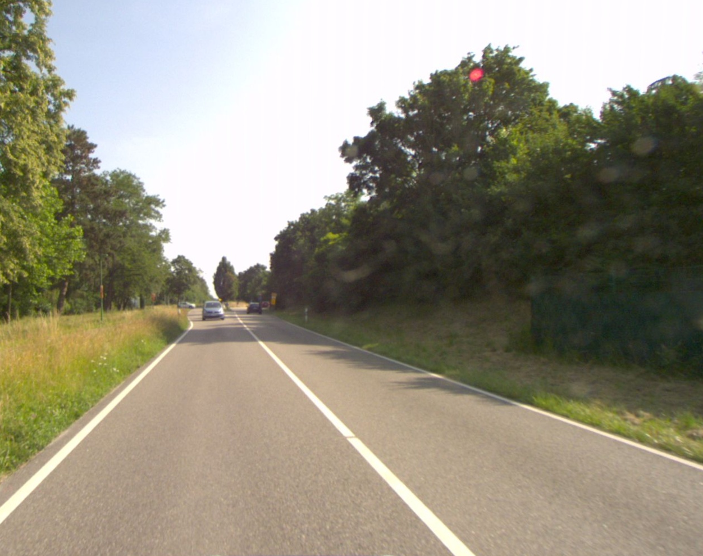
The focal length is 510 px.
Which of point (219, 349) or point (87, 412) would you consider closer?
point (87, 412)

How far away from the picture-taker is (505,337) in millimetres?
17478

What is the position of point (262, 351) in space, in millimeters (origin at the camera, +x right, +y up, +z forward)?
(-2860, -2262, 15603)

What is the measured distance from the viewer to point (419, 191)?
98.7ft

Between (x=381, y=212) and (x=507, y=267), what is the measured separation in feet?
41.4

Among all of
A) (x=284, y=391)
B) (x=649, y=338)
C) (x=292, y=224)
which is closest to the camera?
(x=284, y=391)

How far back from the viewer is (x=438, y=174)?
26315 mm

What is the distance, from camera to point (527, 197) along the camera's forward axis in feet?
63.4

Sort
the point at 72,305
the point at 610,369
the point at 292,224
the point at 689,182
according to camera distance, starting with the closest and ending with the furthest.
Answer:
the point at 610,369, the point at 689,182, the point at 72,305, the point at 292,224

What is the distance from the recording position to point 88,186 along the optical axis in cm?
3954

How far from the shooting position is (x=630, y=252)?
16.3m

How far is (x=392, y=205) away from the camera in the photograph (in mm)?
33665

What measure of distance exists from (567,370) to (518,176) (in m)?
9.92

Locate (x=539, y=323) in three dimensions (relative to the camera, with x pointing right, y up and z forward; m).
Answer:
(4.15, -1.12, 13.65)

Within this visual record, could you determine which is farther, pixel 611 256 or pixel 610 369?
pixel 611 256

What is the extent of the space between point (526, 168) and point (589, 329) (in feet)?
30.7

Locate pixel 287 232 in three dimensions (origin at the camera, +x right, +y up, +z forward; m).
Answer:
(-9.16, 6.01, 68.30)

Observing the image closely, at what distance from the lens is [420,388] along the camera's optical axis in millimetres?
10049

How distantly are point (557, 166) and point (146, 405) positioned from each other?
578 inches

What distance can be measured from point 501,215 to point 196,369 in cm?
1467

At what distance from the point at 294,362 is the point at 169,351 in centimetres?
488

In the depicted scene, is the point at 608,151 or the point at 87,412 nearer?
the point at 87,412

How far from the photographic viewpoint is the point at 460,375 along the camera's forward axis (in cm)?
1189
